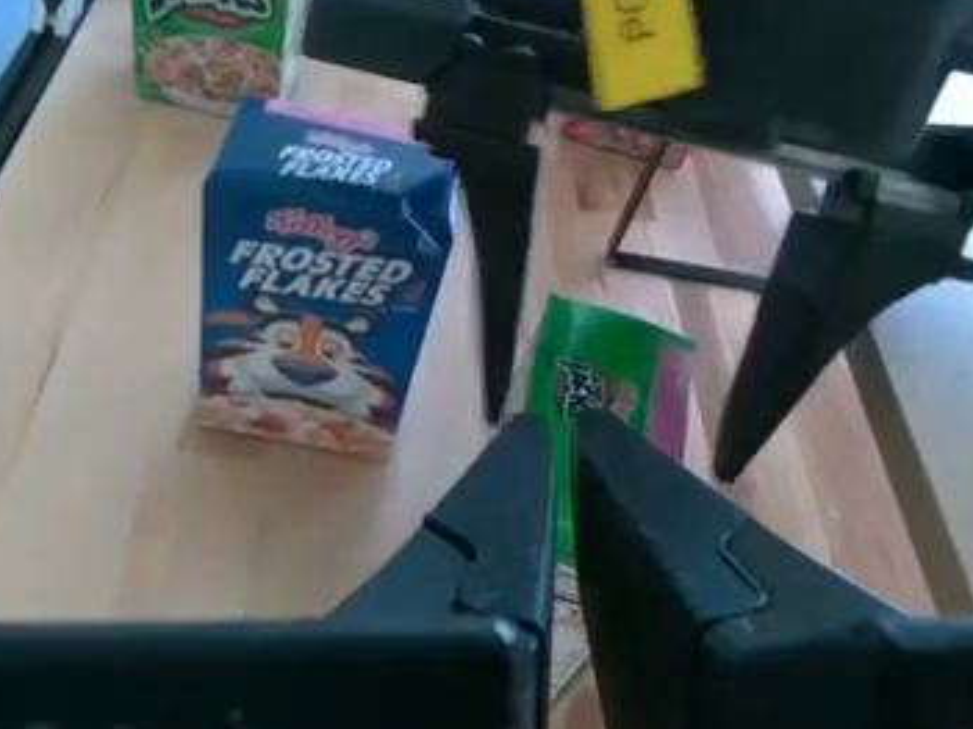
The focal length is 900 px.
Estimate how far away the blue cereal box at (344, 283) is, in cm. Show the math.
Physical span ≈ 7.1 cm
Opposite edges: (202, 256), (434, 301)
Span in pixels = √((434 - 202)² + (301 - 256)²) = 236 px
Depth = focal length × physical span / span in pixels = 900 × 7.1 / 236 = 27.1 cm
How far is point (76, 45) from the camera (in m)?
0.472
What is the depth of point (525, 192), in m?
0.203
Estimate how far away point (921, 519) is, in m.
0.198
